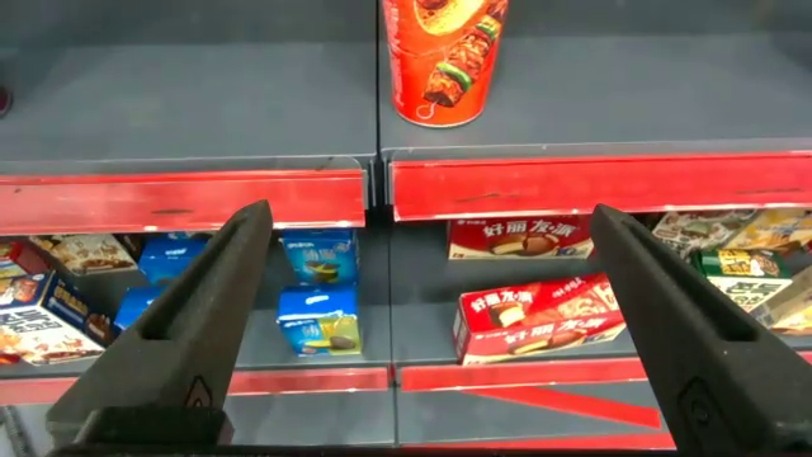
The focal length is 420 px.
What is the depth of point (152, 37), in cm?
35.7
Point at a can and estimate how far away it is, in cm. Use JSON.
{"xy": [444, 32], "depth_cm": 23.9}
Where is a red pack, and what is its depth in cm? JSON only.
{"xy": [537, 317], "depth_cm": 52.4}
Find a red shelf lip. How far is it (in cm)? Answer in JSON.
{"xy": [159, 202], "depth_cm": 27.5}
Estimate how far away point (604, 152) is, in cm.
29.1
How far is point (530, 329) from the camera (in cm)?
52.4
